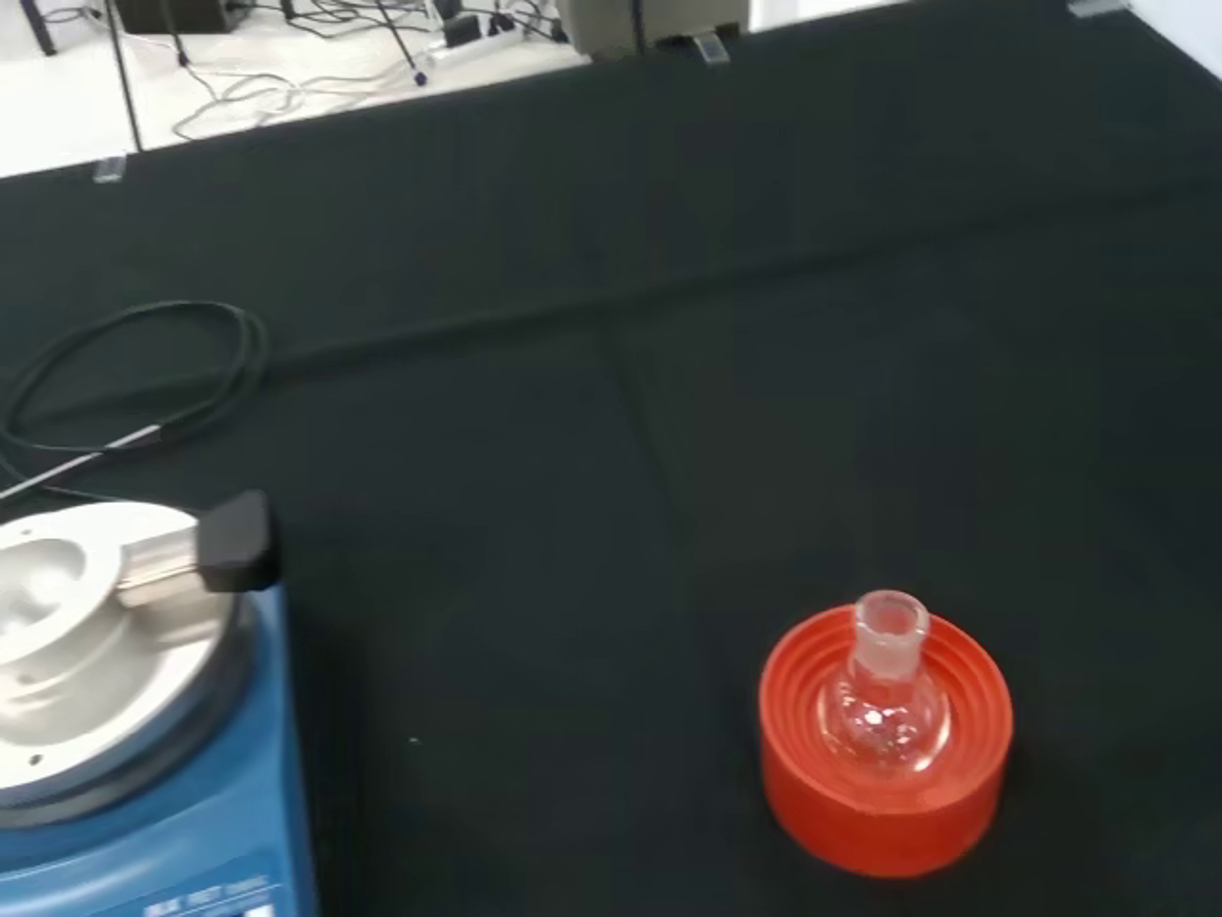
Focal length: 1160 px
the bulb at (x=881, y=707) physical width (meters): 0.044
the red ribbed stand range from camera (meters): 0.424
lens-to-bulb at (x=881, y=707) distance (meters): 0.439
